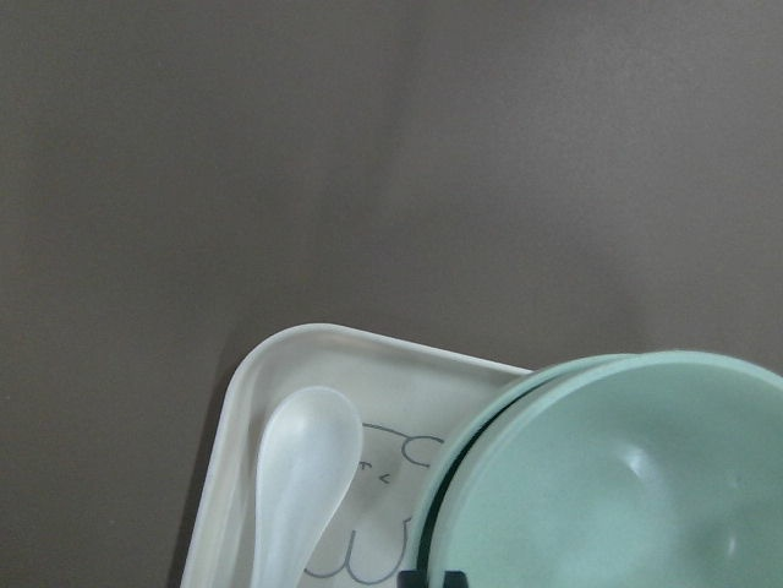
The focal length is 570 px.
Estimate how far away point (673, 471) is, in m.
0.194
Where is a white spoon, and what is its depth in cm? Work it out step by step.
Position in the image: (311, 440)
Edges: (257, 485), (346, 490)
Size in pixels = √((346 − 257)² + (490 − 485)²) = 89 px
Actual size ≈ 3.2 cm
Depth = focal length × actual size ÷ size in pixels = 570 × 3.2 ÷ 89 = 20.5 cm
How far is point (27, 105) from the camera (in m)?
0.207
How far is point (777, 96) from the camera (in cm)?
24.2
